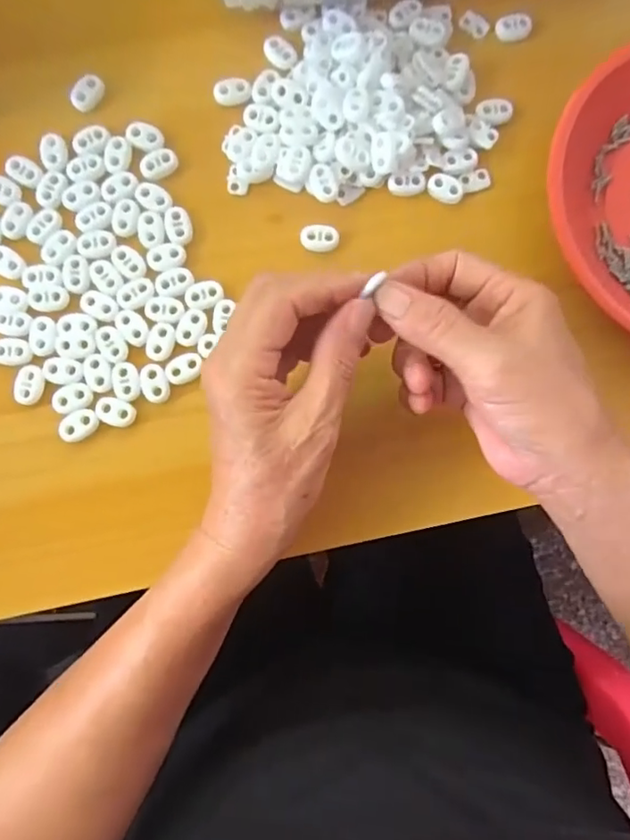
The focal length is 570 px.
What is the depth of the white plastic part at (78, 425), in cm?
32.0
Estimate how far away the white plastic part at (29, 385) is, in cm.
32.3
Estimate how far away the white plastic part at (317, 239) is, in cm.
33.8
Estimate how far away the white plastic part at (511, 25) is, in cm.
35.3
